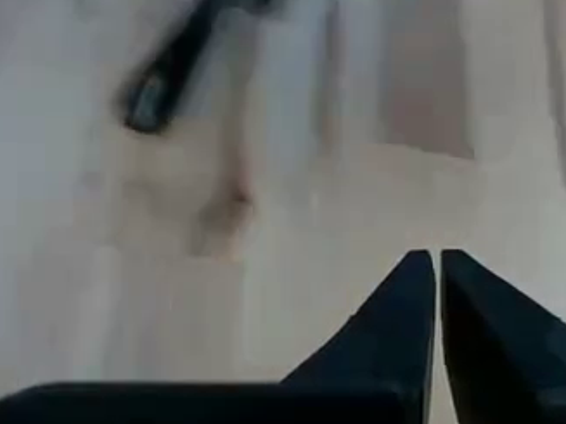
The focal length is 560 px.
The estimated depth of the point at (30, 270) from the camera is 6.9 in.
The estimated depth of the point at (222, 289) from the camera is 7.2 in.
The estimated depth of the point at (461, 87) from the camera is 9.5 in.
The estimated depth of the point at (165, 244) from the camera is 7.3 in.
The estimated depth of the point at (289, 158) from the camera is 8.2 in.
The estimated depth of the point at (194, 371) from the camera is 6.8 in.
